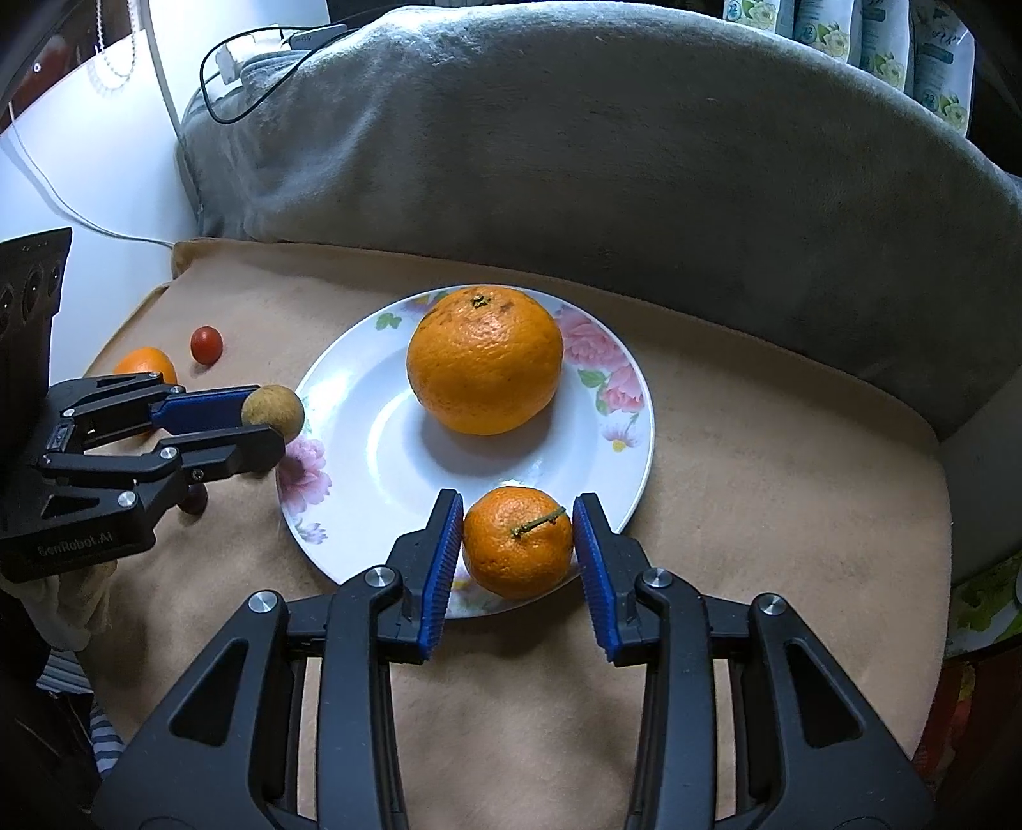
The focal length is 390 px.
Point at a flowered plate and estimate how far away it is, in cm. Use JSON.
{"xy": [370, 459], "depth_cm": 18.8}
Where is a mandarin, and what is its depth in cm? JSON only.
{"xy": [487, 350], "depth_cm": 15.5}
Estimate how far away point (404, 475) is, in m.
0.18
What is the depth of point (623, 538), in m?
0.10
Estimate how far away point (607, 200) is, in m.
0.18
